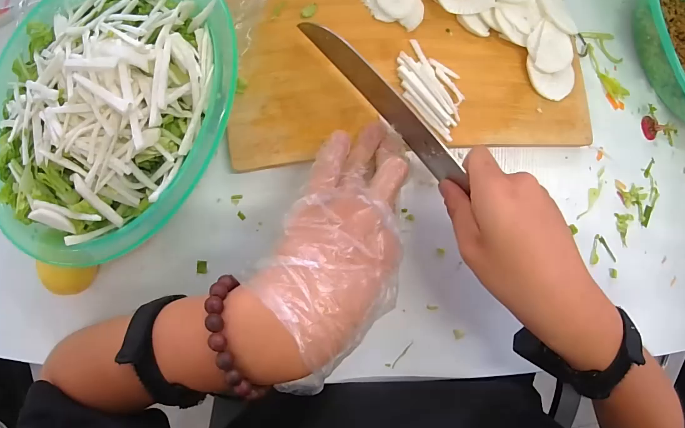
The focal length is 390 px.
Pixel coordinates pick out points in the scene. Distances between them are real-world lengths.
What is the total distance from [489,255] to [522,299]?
34 mm

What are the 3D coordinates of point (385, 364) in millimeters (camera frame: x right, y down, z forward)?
(37, 130, 313)

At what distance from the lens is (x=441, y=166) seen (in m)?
0.277

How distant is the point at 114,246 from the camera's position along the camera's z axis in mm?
222

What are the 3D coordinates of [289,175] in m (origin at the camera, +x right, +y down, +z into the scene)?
(-0.042, -0.031, 0.299)

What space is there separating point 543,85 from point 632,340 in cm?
21.9

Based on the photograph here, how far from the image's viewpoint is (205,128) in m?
0.226

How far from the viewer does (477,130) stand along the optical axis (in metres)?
0.294

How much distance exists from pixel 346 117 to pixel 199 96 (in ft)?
0.361

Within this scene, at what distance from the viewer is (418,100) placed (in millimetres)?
284

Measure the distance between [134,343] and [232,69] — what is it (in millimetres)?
174

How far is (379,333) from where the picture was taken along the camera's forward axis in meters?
0.311

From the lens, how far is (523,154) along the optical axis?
1.028 feet

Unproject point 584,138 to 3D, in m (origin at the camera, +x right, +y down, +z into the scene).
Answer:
(0.219, -0.080, 0.301)

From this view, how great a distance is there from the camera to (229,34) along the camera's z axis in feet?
0.724

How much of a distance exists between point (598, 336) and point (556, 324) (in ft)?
0.113

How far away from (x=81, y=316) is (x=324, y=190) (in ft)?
0.795

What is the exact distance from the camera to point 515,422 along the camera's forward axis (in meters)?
0.277
